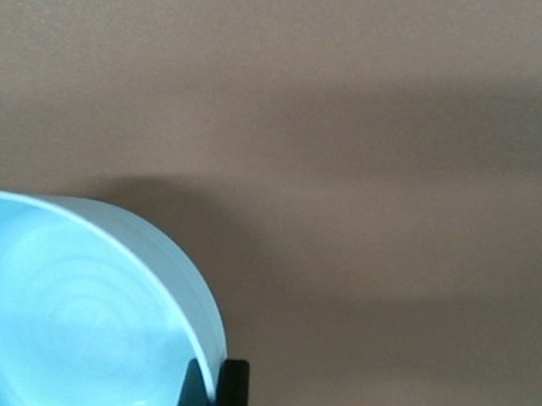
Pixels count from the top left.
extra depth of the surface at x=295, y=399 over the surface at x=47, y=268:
3.6 cm
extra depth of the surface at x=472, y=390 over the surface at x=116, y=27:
3.2 cm
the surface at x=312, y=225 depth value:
19.7 cm
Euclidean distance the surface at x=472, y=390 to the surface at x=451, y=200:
7.7 cm
